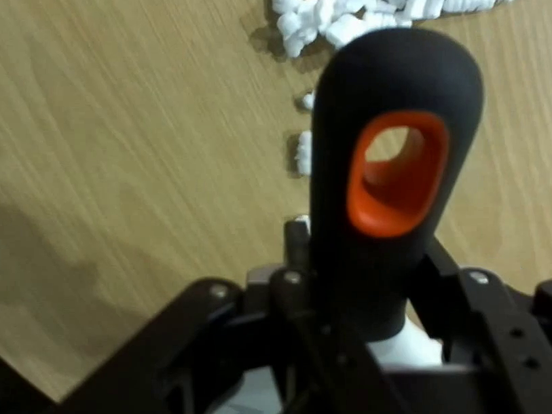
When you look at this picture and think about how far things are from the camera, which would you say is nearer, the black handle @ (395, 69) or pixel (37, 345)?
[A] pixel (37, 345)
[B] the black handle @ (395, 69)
[B] the black handle @ (395, 69)
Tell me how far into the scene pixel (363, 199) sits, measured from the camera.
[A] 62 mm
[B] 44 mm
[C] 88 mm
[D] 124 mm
[D] 124 mm
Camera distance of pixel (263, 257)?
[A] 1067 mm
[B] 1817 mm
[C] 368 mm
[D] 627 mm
[C] 368 mm
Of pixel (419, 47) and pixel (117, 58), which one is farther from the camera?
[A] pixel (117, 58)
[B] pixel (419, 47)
[A] pixel (117, 58)
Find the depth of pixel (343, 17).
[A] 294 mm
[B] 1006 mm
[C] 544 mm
[A] 294 mm
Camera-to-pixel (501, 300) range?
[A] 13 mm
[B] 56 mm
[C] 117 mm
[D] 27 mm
[C] 117 mm
